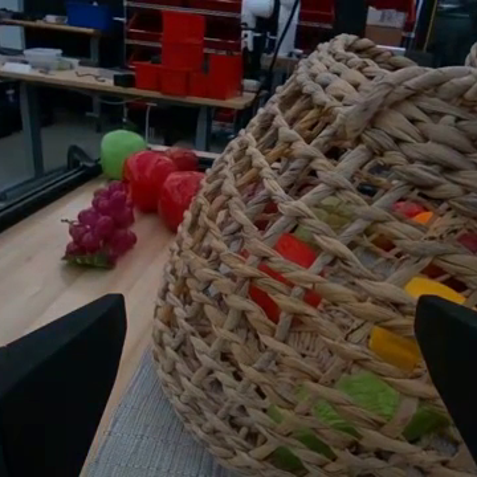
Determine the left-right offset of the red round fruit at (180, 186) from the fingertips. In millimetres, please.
left by 84
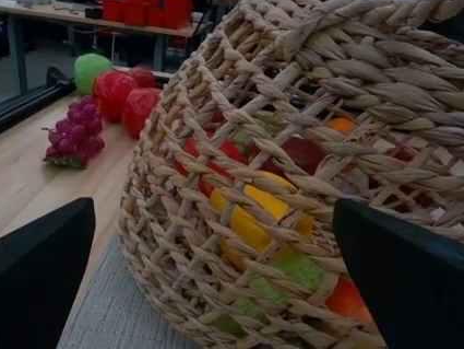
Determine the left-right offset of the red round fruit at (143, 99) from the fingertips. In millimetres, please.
left by 79
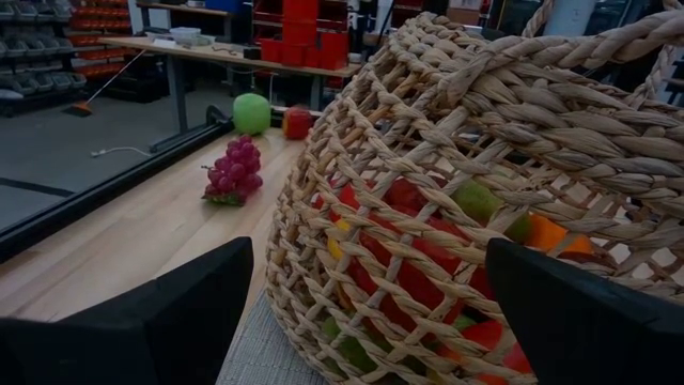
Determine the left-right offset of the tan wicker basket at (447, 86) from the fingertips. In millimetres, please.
right by 32
